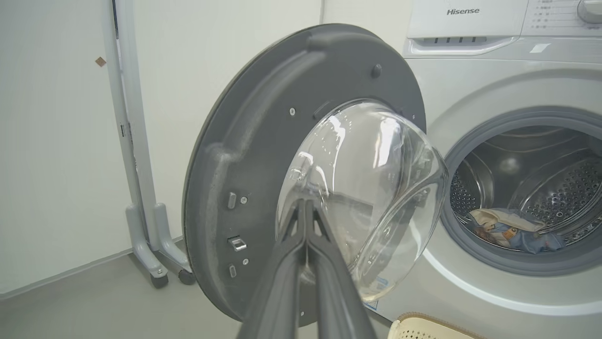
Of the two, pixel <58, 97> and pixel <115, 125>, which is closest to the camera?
Pixel <58, 97> sits closer.
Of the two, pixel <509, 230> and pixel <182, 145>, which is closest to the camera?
Pixel <509, 230> sits closer.
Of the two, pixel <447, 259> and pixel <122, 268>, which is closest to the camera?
Pixel <447, 259> sits closer.
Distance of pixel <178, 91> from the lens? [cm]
Around 69.5 cm.
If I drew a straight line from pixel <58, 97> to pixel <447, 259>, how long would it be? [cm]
Just about 93.7 cm.
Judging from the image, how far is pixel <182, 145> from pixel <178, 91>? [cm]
Close to 17.1 cm.
